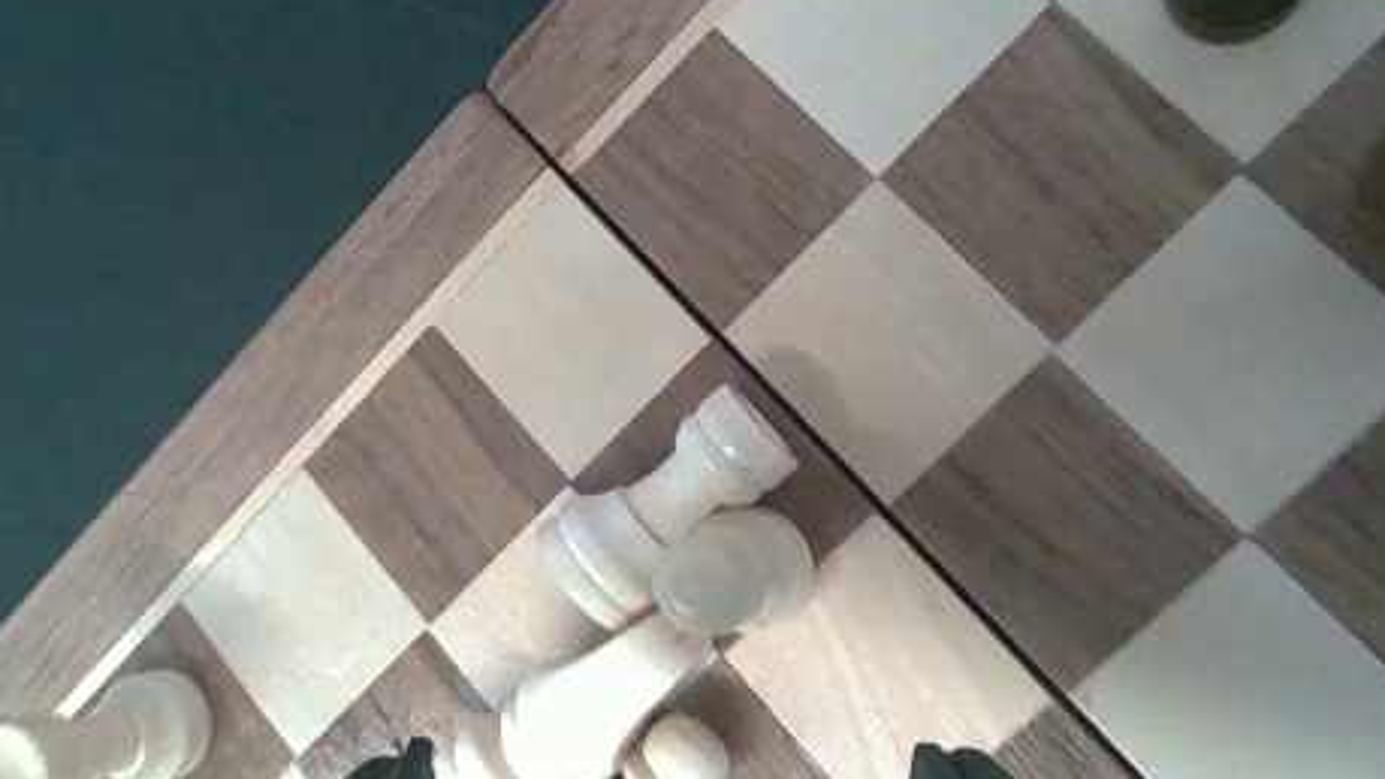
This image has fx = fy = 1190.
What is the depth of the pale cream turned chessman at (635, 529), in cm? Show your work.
Real size ≈ 3.1 cm
Edges: (567, 590), (761, 418)
Size in pixels = √((761 - 567)² + (590 - 418)²) = 259 px
Depth = focal length · real size / size in pixels = 1190 · 3.1 / 259 = 14.2 cm
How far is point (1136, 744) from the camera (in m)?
0.14
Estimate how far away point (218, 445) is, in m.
0.18
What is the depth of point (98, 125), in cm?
22.0
